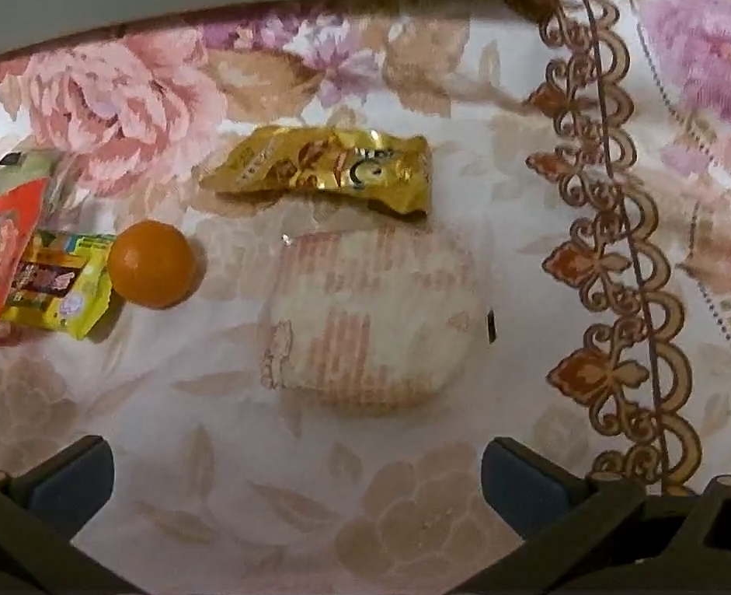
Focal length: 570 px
pixel (148,13) depth (from camera): 24 centimeters
lens-to-pixel (144,486) distance: 17 centimeters
depth at pixel (641,421): 17 centimeters
pixel (148,13) to pixel (144,486) straight line: 22 centimeters
depth of pixel (666,11): 21 centimeters
pixel (268,529)/pixel (342,218) farther from lens: pixel (342,218)
pixel (394,327) depth estimate: 18 centimeters
